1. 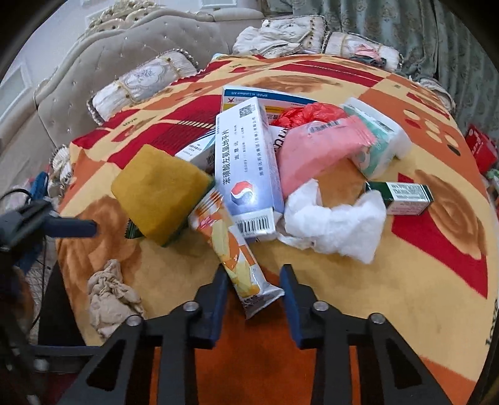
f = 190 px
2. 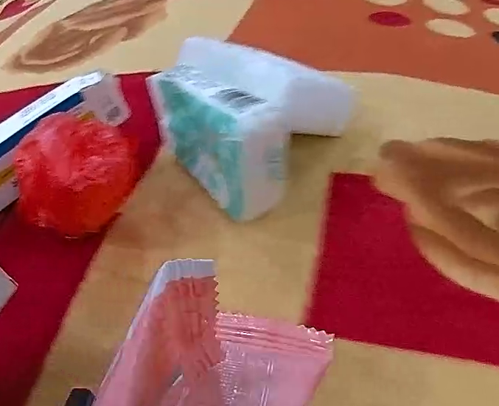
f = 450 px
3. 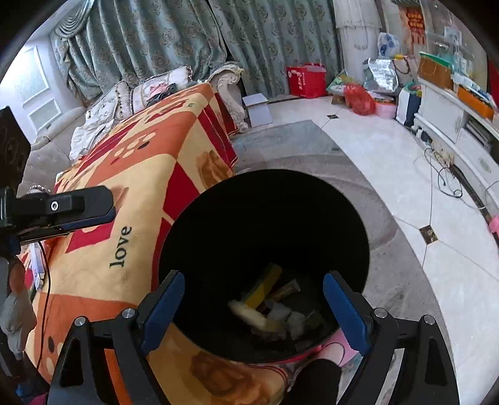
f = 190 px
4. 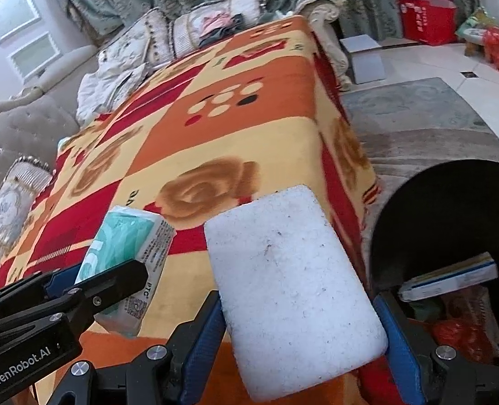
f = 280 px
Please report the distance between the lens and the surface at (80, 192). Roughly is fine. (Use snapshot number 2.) ~0.17m
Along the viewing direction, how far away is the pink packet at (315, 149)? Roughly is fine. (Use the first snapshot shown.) ~0.12m
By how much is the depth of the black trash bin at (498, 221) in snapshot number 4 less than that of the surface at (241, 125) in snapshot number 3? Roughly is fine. 1.07m
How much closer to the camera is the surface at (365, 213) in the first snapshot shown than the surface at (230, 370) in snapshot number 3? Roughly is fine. 0.17m
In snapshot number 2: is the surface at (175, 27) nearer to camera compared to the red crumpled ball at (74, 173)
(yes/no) no
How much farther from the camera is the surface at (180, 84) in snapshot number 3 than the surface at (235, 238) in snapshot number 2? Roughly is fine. 0.98m
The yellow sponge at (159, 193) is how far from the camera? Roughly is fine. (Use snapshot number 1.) ~0.13m
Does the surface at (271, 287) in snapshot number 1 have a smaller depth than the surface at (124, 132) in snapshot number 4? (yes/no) yes
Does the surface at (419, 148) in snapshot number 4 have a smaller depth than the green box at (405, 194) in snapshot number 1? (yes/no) no
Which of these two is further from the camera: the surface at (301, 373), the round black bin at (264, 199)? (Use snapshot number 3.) the surface at (301, 373)
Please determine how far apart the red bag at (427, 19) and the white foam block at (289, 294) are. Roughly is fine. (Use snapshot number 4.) ~2.04m
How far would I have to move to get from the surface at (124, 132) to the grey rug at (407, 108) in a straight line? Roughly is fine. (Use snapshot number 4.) ~1.07m
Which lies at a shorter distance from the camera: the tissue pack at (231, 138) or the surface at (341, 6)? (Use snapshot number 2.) the tissue pack at (231, 138)
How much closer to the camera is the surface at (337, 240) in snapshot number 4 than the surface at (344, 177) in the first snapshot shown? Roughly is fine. 0.06m
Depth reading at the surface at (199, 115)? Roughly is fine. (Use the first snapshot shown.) ~0.28m
